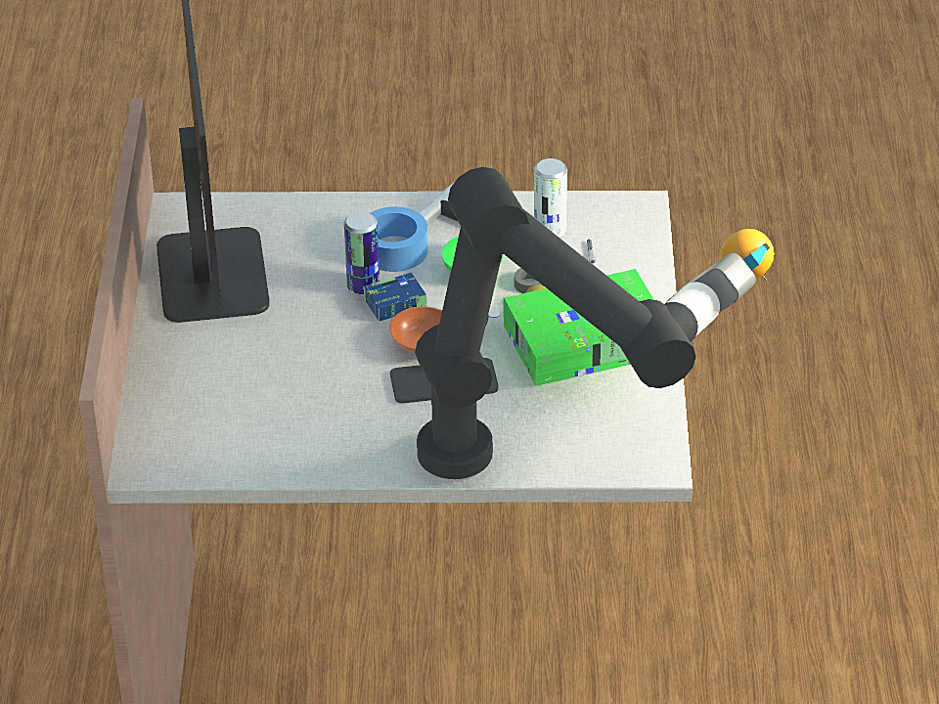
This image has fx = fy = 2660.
hey which is further back, the spot at pixel x=315, y=113 or the box at x=394, y=295
spot at pixel x=315, y=113

Need depth of the spot at pixel x=121, y=667 from the camera. Measure in m. Number only.
4.17

Which one is closer up, the spot at pixel x=286, y=550 or the can at x=551, y=195?
can at x=551, y=195

